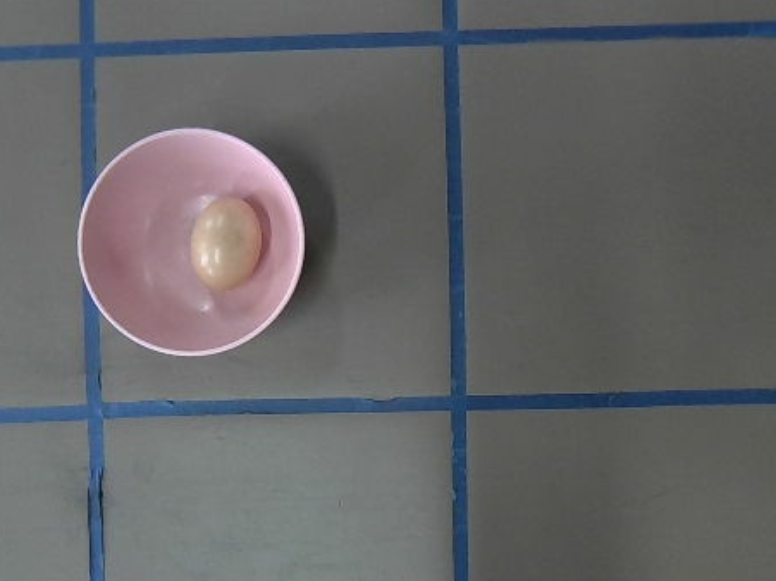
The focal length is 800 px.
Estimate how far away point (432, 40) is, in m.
0.519
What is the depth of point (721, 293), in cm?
51.3
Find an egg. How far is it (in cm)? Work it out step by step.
Position in the image: (227, 226)
Edges: (226, 198), (226, 289)
Size in pixels = 289 - 198 = 91 px
Real size ~ 5.7 cm
Distance from the camera = focal length * real size / size in pixels = 800 * 5.7 / 91 = 50.1 cm
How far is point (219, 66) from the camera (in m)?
0.524
